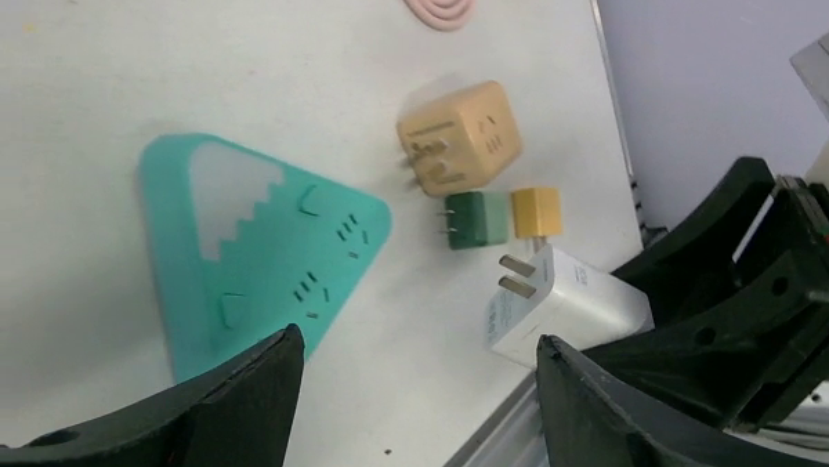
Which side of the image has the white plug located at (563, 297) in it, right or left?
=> right
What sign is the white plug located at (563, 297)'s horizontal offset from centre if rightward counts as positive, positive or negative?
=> positive
